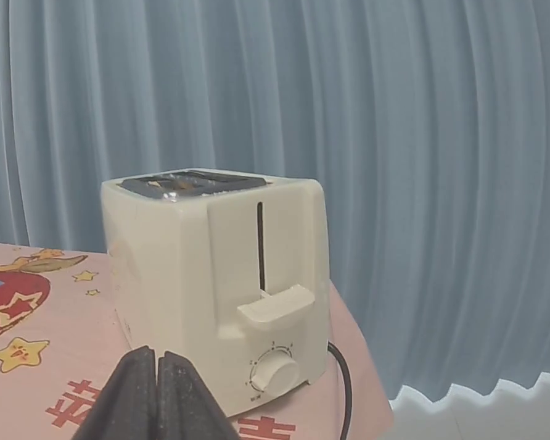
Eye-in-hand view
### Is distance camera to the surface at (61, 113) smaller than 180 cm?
Yes.

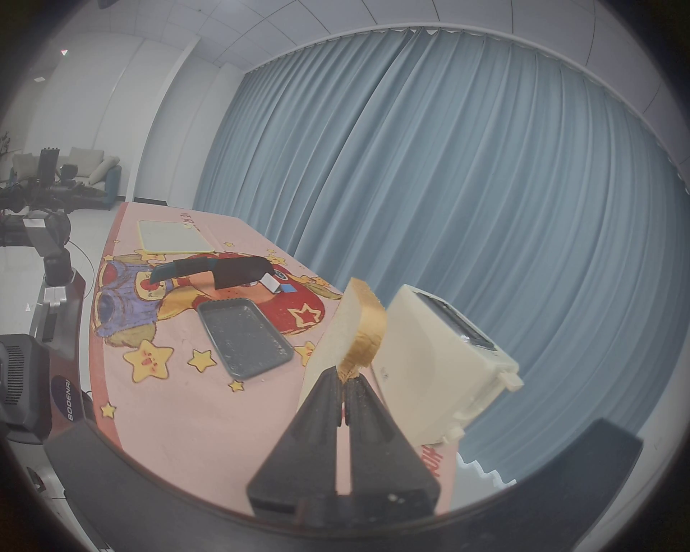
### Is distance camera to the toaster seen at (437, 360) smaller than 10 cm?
No.

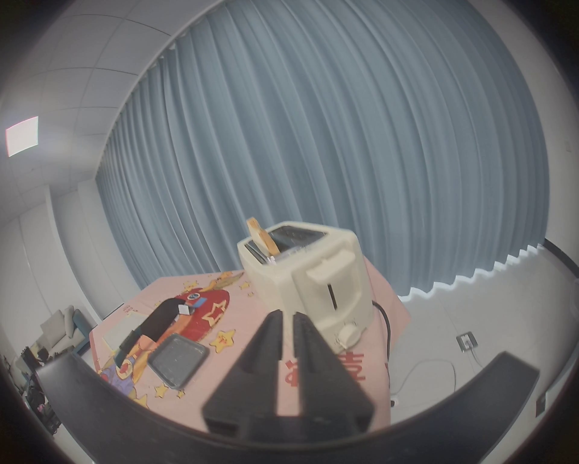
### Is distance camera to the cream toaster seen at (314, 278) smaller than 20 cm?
Yes.

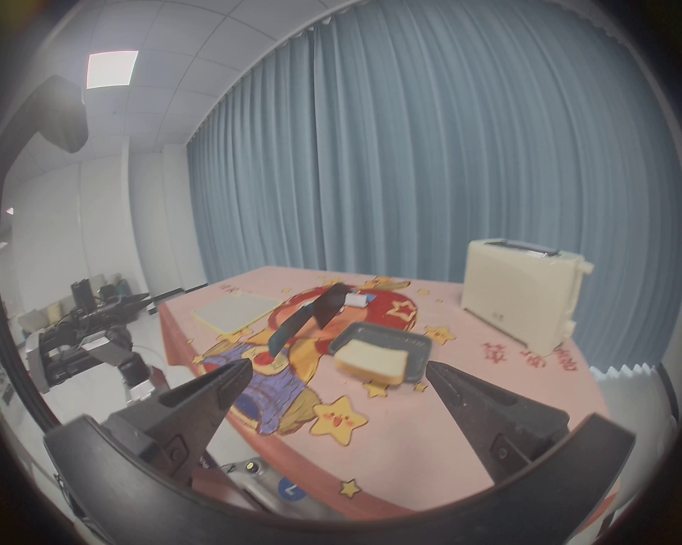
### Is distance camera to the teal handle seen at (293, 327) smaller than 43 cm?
Yes.

